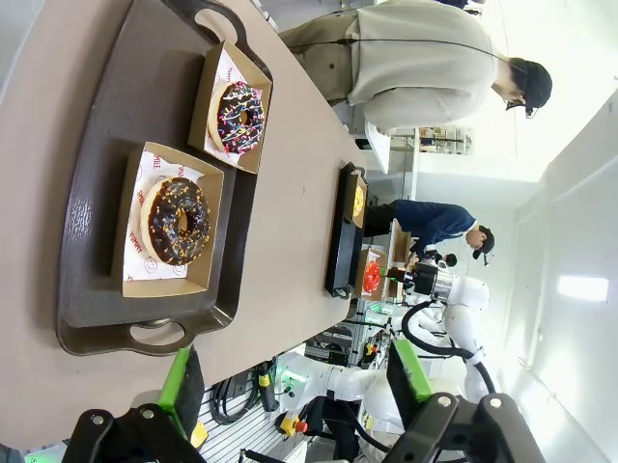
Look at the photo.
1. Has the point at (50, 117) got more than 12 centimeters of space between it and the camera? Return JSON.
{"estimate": true}
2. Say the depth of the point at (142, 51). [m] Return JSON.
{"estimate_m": 0.302}
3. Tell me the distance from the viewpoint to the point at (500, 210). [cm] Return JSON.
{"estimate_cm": 430.8}
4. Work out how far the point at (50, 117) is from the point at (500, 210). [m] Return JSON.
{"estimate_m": 5.039}
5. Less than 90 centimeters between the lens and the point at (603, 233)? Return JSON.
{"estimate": false}
